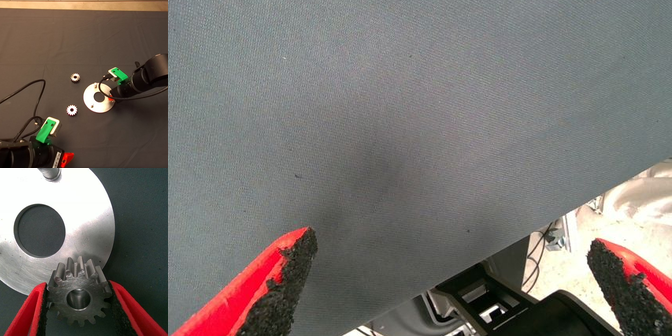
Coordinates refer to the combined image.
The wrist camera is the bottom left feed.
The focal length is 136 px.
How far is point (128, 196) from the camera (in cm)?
11.5
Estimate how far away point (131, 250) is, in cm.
12.4
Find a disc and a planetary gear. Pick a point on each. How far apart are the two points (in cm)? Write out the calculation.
Disc: pixel (89, 220), depth: about 11.8 cm
Planetary gear: pixel (79, 297), depth: about 9.0 cm
Difference in the image plane: about 6.0 cm
Depth difference = 11.8 - 9.0 = 2.8 cm
Total distance = sqrt(difference in the image plane^2 + depth difference^2) = sqrt(6.0^2 + 2.8^2) = 6.6 cm
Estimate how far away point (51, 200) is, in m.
0.120
